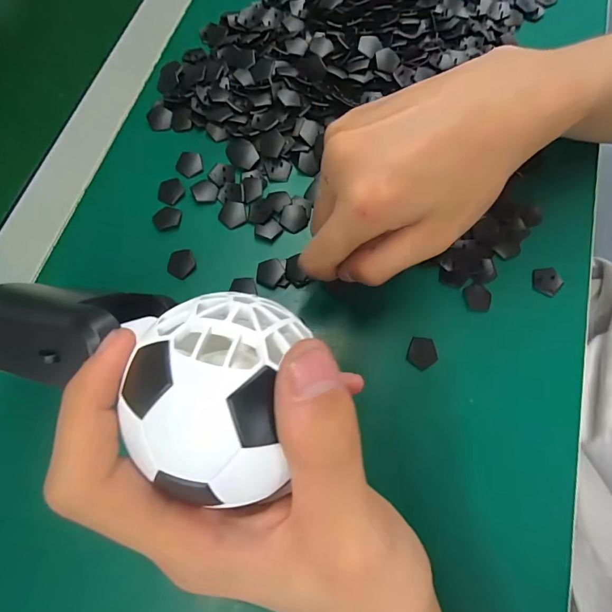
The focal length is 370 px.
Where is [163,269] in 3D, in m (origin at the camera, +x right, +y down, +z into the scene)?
(-0.094, -0.024, 0.248)

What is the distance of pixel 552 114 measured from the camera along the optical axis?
16.4 cm

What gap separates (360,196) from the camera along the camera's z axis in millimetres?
156

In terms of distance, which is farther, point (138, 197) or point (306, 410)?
point (138, 197)

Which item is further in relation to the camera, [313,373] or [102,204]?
[102,204]

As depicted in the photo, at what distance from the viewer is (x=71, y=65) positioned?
3.259ft

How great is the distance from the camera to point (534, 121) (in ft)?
0.532

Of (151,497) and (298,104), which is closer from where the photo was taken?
(151,497)

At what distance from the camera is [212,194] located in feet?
0.860

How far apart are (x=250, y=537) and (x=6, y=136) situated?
1.261 m

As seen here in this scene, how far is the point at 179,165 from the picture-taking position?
271mm

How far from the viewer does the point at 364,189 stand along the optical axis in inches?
6.10

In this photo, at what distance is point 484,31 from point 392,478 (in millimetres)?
352

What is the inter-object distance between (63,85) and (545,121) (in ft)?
4.109

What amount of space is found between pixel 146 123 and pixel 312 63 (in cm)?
13.2

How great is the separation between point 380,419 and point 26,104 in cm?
124.2

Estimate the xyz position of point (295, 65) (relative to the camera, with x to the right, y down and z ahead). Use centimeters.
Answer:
(-0.8, -18.3, 28.3)

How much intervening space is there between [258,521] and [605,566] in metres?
0.302

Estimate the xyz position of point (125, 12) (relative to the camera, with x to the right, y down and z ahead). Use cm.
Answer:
(-44.8, -72.9, 92.7)

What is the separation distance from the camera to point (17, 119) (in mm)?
978

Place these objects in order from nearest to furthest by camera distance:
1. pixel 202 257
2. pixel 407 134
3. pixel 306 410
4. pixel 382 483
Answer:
pixel 306 410 < pixel 407 134 < pixel 382 483 < pixel 202 257

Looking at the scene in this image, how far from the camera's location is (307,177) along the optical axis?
0.879 feet

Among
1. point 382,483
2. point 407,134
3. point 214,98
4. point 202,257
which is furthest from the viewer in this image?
point 214,98
